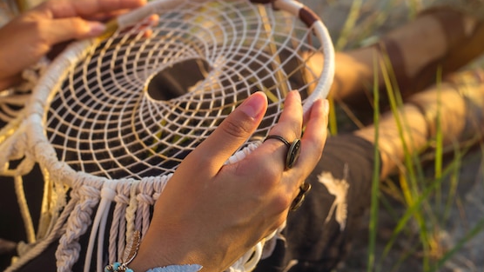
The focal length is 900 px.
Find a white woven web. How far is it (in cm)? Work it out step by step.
Position in the image: (182, 100)
Edge pixels: (49, 139), (307, 27)
Span in the image = √((307 − 49)² + (139 − 27)²) = 281 px
Actual span ≈ 19.5 cm
Depth = focal length × actual span ÷ span in the image = 900 × 19.5 ÷ 281 = 62.5 cm
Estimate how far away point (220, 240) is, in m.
0.508
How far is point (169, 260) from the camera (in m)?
0.506
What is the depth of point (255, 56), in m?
0.617
